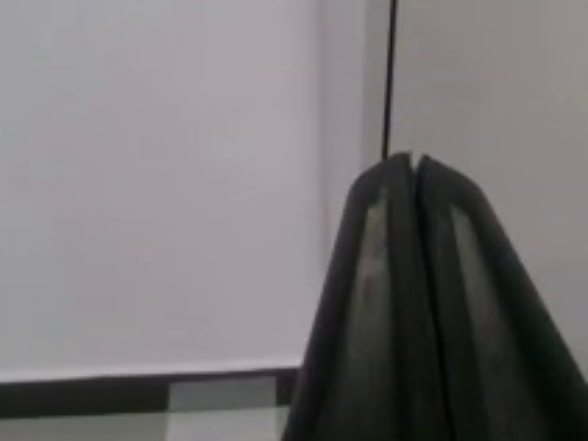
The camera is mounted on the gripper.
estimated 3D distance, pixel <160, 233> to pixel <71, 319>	0.134 meters.
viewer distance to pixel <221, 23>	0.573 meters.
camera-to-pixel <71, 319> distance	0.776 meters.
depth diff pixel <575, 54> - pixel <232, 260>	-0.430 meters.
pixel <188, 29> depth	0.576 meters.
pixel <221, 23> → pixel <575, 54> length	0.312 meters.
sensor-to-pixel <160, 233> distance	0.705 meters.
